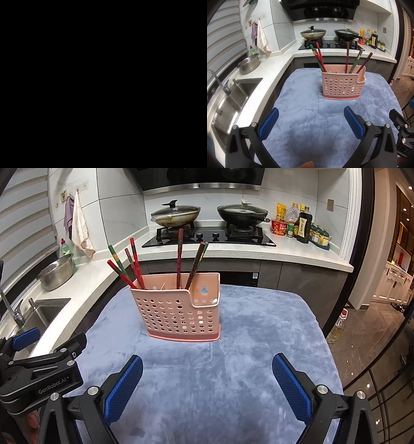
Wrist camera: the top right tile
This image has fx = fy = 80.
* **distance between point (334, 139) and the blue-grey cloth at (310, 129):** 9 cm
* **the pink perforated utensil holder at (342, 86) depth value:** 29 cm
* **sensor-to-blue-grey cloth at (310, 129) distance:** 26 cm
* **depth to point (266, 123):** 7 cm
